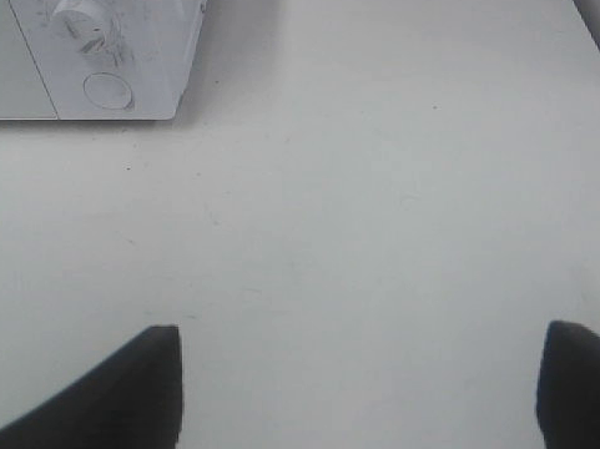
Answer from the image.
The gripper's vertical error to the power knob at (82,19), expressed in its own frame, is 3.9 cm up.
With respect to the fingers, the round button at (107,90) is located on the left.
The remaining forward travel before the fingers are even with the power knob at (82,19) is 34.5 cm.
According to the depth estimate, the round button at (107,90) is 48.9 cm from the camera.
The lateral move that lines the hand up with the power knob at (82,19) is 18.1 cm to the left.
